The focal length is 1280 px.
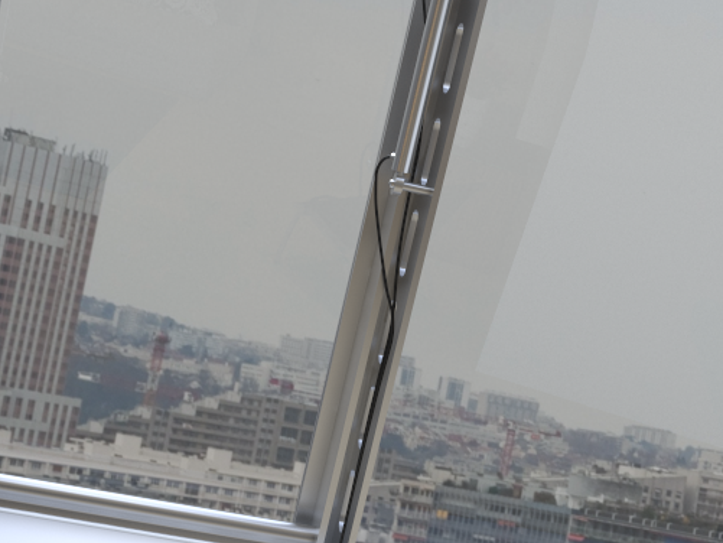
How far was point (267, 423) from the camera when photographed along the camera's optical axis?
4294mm

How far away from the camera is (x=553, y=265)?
4.31m

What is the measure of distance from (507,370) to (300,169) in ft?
3.23

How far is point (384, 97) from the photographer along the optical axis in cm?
413

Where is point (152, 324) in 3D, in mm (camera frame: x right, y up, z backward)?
(-685, -173, -4179)

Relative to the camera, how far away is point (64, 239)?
4089mm

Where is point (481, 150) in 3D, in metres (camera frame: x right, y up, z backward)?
(0.39, 0.39, -4.20)

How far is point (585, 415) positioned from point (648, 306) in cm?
43

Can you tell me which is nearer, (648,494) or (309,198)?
(309,198)

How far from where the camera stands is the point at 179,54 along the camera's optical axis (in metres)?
4.02

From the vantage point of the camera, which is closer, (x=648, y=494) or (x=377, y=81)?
(x=377, y=81)

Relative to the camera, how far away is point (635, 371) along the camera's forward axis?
4.42m

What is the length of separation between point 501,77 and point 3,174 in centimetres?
161

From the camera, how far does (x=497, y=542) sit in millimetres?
4484

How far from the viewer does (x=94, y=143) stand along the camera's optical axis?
404 centimetres

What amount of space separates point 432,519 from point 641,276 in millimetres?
1103

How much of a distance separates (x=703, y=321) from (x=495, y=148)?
959 mm

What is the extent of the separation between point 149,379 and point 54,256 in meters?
0.51

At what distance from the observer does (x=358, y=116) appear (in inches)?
163

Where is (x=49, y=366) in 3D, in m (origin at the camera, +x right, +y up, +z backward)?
(-1.02, -0.31, -4.16)

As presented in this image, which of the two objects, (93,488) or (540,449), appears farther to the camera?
(540,449)
